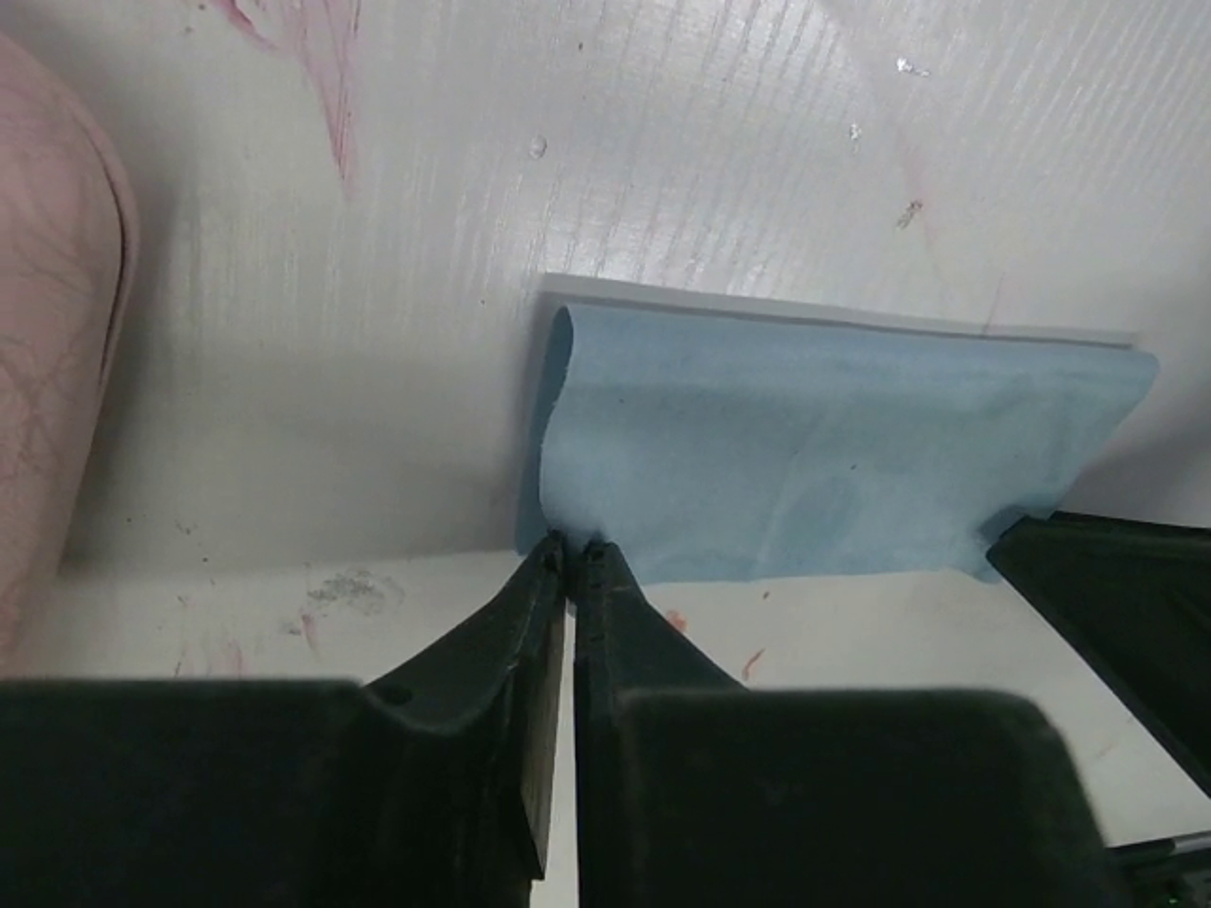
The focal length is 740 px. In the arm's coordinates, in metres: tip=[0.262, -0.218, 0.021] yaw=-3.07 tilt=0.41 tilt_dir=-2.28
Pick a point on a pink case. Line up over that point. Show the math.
Pink case: at (48, 341)
Spot straight below the gripper: (568, 531)
Offset right in the image ≈ -0.065 m
Offset up in the image ≈ 0.065 m
Image right, in the arm's axes = (cos(yaw), sin(yaw)) = (cos(-3.07), sin(-3.07)) = (-0.997, -0.072)
Image up, in the arm's axes = (-sin(yaw), cos(yaw)) = (0.072, -0.997)
Move = offset right × image right + offset up × image up = -0.065 × (-0.997, -0.072) + 0.065 × (0.072, -0.997) = (0.069, -0.060) m
Goal = tip + move = (0.262, -0.218) + (0.069, -0.060) = (0.331, -0.278) m
Length of the move = √(0.069² + (-0.060)²) = 0.091 m
Lined up to begin with (within 0.02 m)? 0.091 ≥ 0.02, so no
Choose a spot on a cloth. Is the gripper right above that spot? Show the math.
Cloth: at (833, 456)
Spot straight below the gripper: (568, 531)
Offset right in the image ≈ 0.060 m
Offset up in the image ≈ 0.010 m
Image right, in the arm's axes = (cos(yaw), sin(yaw)) = (cos(-3.07), sin(-3.07)) = (-0.997, -0.072)
Image up, in the arm's axes = (-sin(yaw), cos(yaw)) = (0.072, -0.997)
Move = offset right × image right + offset up × image up = 0.060 × (-0.997, -0.072) + 0.010 × (0.072, -0.997) = (-0.059, -0.014) m
Goal = tip + move = (0.262, -0.218) + (-0.059, -0.014) = (0.203, -0.232) m
Length of the move = √((-0.059)² + (-0.014)²) = 0.061 m
Lined up (within 0.02 m)? 0.061 ≥ 0.02, so no
